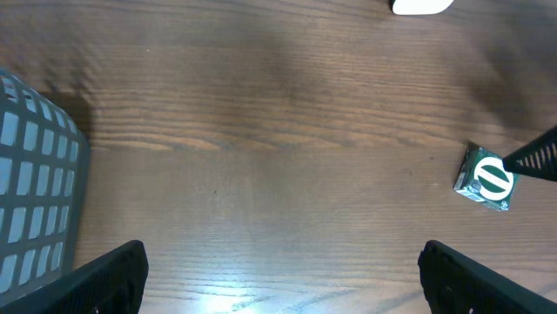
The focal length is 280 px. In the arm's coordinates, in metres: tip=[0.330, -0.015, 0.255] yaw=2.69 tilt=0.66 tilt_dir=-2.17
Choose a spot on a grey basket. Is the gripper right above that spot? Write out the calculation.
Grey basket: at (43, 143)
Spot straight below the gripper: (256, 225)
Gap right in the image ≈ -0.193 m
Gap up in the image ≈ 0.074 m
Image right, in the arm's axes = (cos(yaw), sin(yaw)) = (cos(2.69), sin(2.69)) = (-0.900, 0.436)
Image up, in the arm's axes = (-sin(yaw), cos(yaw)) = (-0.436, -0.900)
Move = gap right × image right + gap up × image up = -0.193 × (-0.900, 0.436) + 0.074 × (-0.436, -0.900) = (0.141, -0.151) m
Goal = tip + move = (0.330, -0.015) + (0.141, -0.151) = (0.471, -0.166) m
Distance to move = √(0.141² + (-0.151)²) = 0.207 m
Lined up (within 0.02 m)? 0.207 ≥ 0.02, so no
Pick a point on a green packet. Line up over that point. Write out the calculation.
Green packet: at (486, 183)
Spot straight below the gripper: (256, 225)
Gap right in the image ≈ 0.295 m
Gap up in the image ≈ 0.053 m
Image right, in the arm's axes = (cos(yaw), sin(yaw)) = (cos(2.69), sin(2.69)) = (-0.900, 0.436)
Image up, in the arm's axes = (-sin(yaw), cos(yaw)) = (-0.436, -0.900)
Move = gap right × image right + gap up × image up = 0.295 × (-0.900, 0.436) + 0.053 × (-0.436, -0.900) = (-0.289, 0.081) m
Goal = tip + move = (0.330, -0.015) + (-0.289, 0.081) = (0.041, 0.066) m
Distance to move = √((-0.289)² + 0.081²) = 0.300 m
Lined up before the move (within 0.02 m)? 0.300 ≥ 0.02, so no
